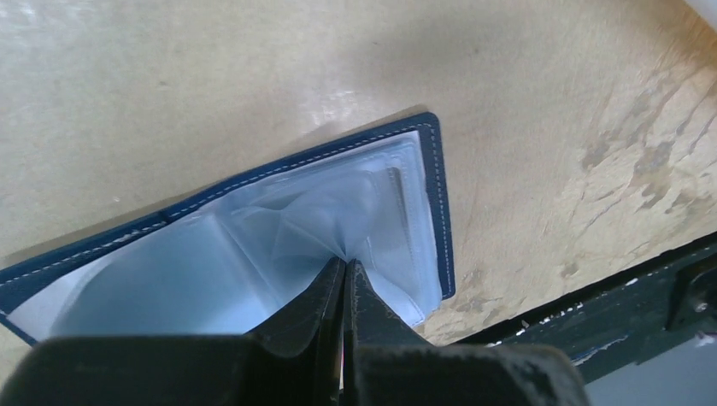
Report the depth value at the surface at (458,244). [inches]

about 7.1 inches

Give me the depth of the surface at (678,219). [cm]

about 23.5 centimeters

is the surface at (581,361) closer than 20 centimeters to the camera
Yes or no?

no

